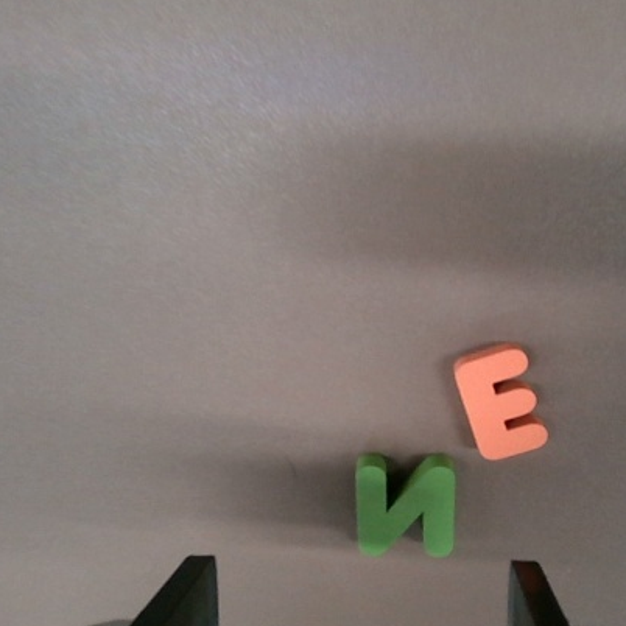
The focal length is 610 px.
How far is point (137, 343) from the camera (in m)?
0.178
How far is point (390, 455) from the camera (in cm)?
18.8
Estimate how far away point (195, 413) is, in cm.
18.5
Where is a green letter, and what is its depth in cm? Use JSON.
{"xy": [424, 499], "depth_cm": 18.4}
